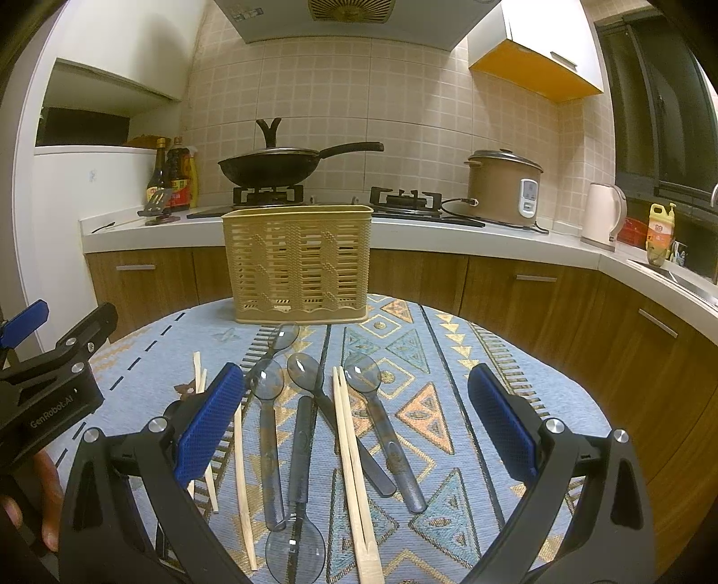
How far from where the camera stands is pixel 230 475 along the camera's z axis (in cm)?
15.0

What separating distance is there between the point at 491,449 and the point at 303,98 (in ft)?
3.876

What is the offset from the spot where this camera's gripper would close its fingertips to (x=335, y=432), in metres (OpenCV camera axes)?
(-0.019, 0.074, 0.070)

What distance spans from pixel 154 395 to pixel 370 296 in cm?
34.1

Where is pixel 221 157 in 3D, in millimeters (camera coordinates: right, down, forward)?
(-560, -553, 943)

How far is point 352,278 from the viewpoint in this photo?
1.134 feet

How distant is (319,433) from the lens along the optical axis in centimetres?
19.7

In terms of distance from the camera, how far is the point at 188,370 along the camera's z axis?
0.252 m

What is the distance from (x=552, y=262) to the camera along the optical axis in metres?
0.552

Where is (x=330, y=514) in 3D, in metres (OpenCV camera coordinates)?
(-0.017, 0.139, 0.133)

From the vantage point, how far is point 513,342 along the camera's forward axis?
2.143 ft

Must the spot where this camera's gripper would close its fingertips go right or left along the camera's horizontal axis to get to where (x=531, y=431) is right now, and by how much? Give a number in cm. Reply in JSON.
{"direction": "right", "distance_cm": 5.2}

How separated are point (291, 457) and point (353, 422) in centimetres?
6.0

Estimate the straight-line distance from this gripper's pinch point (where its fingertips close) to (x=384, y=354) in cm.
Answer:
17.7

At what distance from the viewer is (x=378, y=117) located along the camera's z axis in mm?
932

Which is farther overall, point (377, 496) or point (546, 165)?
point (546, 165)

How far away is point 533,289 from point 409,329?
1.475 feet

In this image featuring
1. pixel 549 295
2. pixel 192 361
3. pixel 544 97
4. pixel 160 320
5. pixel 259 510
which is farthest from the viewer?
pixel 544 97

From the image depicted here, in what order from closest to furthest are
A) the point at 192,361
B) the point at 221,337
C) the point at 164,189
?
the point at 192,361 → the point at 221,337 → the point at 164,189

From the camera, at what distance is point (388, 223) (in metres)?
0.506

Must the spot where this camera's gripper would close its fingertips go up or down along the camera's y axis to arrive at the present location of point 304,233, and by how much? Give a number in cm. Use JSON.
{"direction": "up", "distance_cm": 10.5}

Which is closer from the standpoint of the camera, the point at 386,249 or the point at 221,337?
the point at 221,337

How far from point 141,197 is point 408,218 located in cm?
89.3

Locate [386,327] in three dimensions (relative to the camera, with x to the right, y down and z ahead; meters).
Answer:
(0.037, 0.045, 0.353)

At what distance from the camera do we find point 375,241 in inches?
20.33

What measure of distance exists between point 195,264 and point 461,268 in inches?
22.62

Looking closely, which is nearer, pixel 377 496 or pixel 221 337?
pixel 377 496
